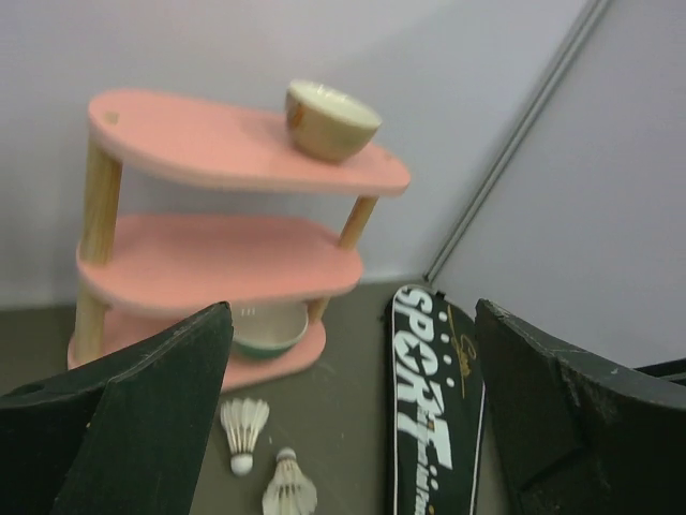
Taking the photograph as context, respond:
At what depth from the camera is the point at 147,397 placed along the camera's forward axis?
89mm

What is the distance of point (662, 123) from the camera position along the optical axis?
29.09 inches

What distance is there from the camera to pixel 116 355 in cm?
9.6

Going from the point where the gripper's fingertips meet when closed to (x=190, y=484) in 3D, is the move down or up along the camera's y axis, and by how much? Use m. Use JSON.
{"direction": "down", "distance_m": 0.042}

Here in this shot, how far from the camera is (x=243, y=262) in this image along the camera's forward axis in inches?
21.94

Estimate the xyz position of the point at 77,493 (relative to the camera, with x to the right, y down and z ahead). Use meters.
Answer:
(-0.046, 0.040, 0.070)

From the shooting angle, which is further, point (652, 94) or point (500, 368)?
point (652, 94)

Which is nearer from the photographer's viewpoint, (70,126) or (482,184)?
(70,126)

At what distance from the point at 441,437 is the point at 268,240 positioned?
1.369 ft

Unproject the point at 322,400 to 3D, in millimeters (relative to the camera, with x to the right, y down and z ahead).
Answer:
(-43, 228, 670)

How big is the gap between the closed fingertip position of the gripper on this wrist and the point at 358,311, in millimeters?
752

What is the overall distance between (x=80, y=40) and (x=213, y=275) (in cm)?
29.8

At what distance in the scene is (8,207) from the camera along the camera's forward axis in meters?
0.53

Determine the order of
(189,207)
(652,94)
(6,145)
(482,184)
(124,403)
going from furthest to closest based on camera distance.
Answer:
(482,184), (652,94), (189,207), (6,145), (124,403)

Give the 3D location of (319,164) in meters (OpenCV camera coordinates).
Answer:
(-0.033, -0.108, 0.485)

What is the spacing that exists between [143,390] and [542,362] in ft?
0.29

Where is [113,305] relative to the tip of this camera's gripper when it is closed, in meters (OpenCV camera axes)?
(-0.248, 0.030, 0.287)

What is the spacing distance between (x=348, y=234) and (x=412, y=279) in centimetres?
49.0

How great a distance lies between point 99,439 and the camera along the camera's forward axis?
0.238 feet

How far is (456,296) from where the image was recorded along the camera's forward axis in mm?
1115

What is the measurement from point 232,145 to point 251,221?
0.733 feet

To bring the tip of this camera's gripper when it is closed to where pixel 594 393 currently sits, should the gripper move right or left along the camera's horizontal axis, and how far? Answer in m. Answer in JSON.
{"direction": "right", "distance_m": 0.043}

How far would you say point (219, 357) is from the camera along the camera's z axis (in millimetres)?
135

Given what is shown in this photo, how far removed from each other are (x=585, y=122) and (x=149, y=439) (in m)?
0.97

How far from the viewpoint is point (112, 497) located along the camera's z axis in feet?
0.26

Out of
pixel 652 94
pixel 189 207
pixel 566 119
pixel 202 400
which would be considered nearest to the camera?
pixel 202 400

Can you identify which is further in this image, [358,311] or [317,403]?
[358,311]
